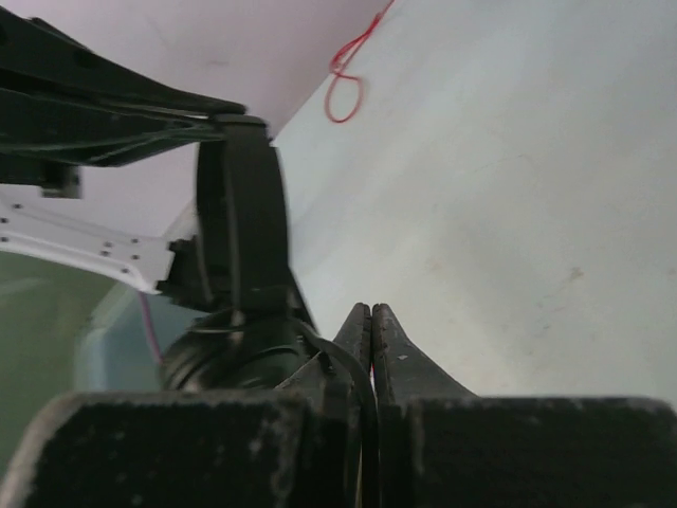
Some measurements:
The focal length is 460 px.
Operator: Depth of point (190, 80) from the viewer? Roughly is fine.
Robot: 73 centimeters
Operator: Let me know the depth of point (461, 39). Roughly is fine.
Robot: 55 centimeters
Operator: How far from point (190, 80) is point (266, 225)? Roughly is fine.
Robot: 63 centimeters
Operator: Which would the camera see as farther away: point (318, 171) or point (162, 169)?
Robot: Point (162, 169)
